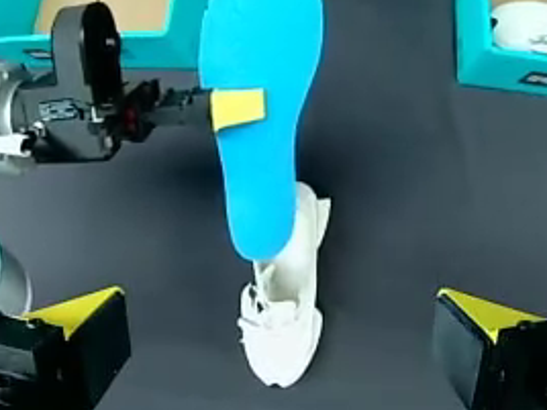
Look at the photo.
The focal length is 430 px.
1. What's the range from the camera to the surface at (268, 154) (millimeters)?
327 mm
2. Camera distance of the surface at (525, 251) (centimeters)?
56.2 cm
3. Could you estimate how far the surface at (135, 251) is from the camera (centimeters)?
64.4 cm
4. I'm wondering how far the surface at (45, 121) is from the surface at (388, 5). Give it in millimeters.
525 mm
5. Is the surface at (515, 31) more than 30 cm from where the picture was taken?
yes
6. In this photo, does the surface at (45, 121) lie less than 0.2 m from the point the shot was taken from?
no
